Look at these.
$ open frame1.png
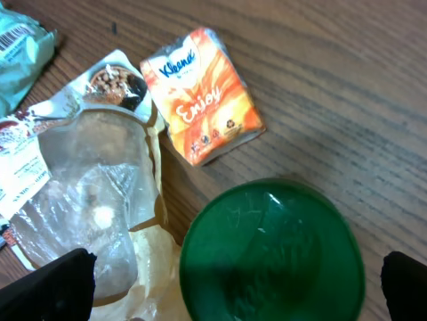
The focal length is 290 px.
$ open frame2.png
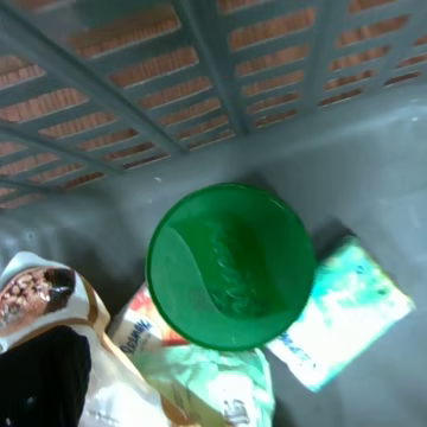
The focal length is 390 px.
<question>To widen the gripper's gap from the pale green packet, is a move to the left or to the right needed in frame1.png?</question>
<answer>right</answer>
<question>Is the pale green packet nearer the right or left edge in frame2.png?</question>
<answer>right</answer>
